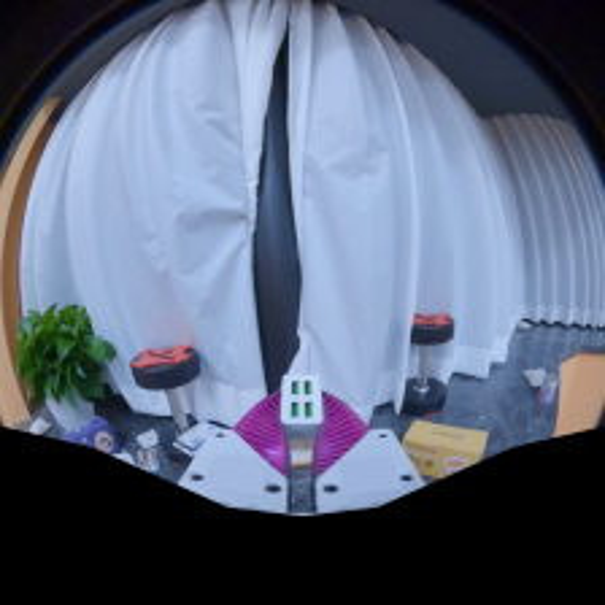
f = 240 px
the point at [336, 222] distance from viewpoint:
17 inches
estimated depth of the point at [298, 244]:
18 inches
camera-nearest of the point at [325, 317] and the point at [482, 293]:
the point at [325, 317]
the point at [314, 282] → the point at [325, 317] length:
3 inches
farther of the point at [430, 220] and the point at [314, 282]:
the point at [430, 220]
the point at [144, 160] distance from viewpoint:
12 inches
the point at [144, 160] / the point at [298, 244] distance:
15 inches
